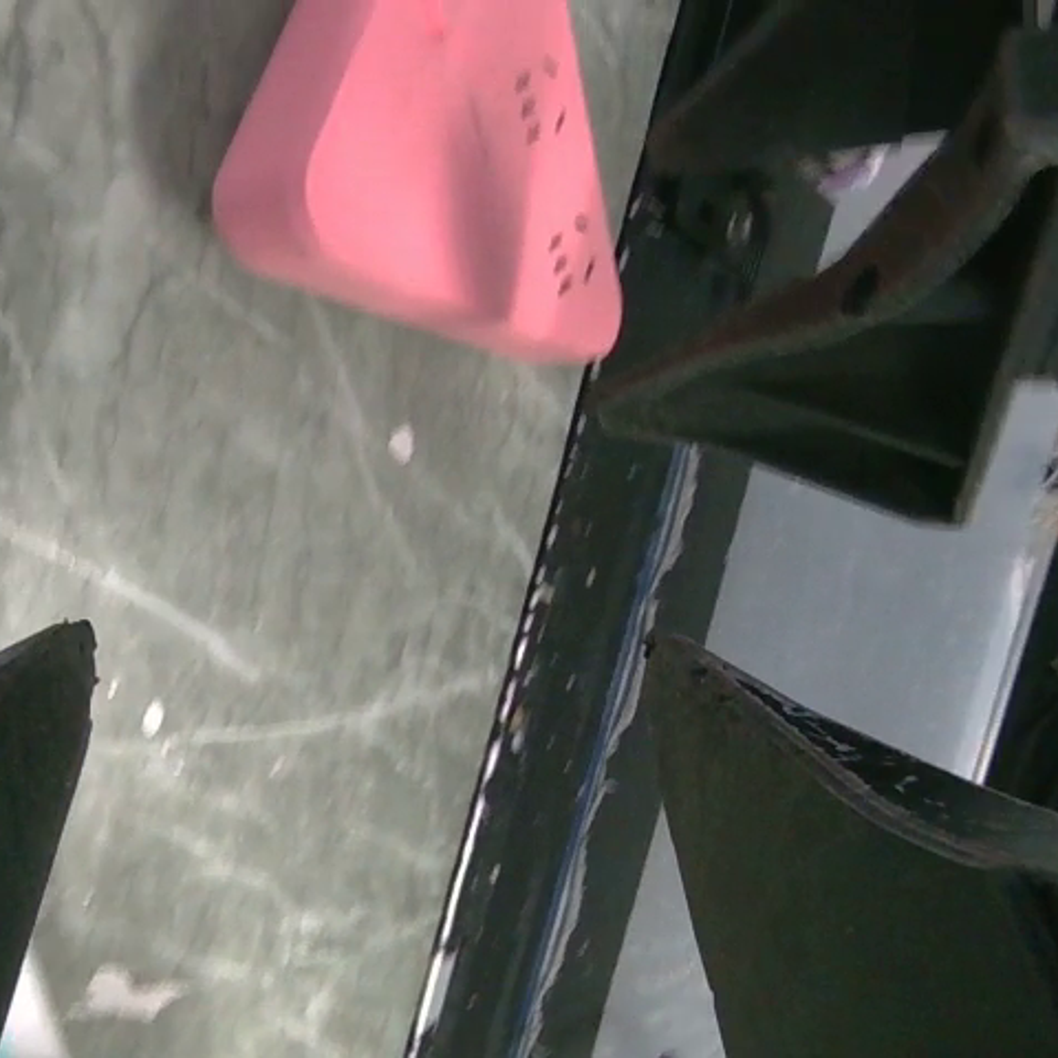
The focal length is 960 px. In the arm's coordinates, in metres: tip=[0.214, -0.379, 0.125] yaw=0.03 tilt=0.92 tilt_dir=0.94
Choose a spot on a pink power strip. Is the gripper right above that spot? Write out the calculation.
Pink power strip: pixel (404, 188)
Spot straight below the gripper: (102, 531)
Gap right in the image: about 0.055 m
Gap up in the image: about 0.080 m
Image right, in the arm's axes = (cos(yaw), sin(yaw)) = (cos(0.03), sin(0.03)) = (1.000, 0.030)
Image up, in the arm's axes = (-sin(yaw), cos(yaw)) = (-0.030, 1.000)
Move = gap right * image right + gap up * image up = 0.055 * (1.000, 0.030) + 0.080 * (-0.030, 1.000) = (0.053, 0.082) m
New position = tip + move = (0.214, -0.379) + (0.053, 0.082) = (0.267, -0.297) m
Distance to move = sqrt(0.053^2 + 0.082^2) = 0.098 m
Lined up (within 0.02 m)? 0.098 >= 0.02, so no
